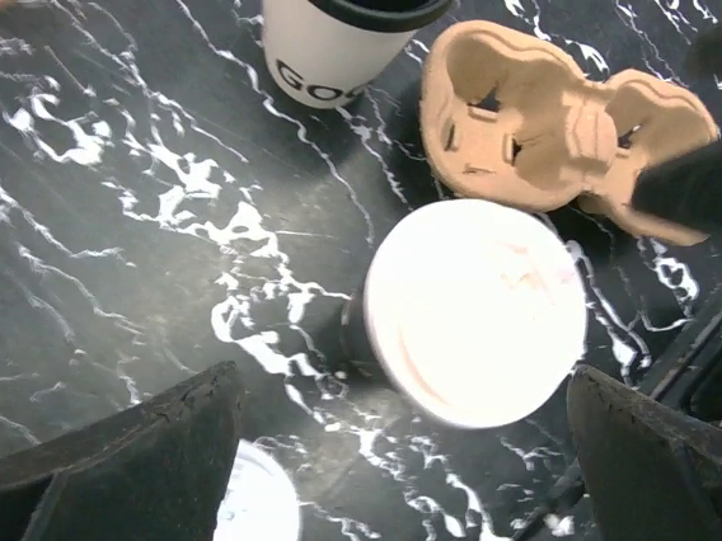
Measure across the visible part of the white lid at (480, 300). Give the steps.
Physical span: about 8.4 cm
Edge pixels: (406, 394), (541, 224)
Apparent span = sqrt((541 - 406)^2 + (394 - 224)^2) = 217 px
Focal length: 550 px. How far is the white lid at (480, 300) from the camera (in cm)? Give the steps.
Depth = focal length * physical span / apparent span = 550 * 8.4 / 217 = 21.3 cm
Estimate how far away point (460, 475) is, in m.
0.323
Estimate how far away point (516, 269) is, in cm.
21.2
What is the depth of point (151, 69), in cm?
28.5
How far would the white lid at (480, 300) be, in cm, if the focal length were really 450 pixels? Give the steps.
Depth = focal length * physical span / apparent span = 450 * 8.4 / 217 = 17.4 cm
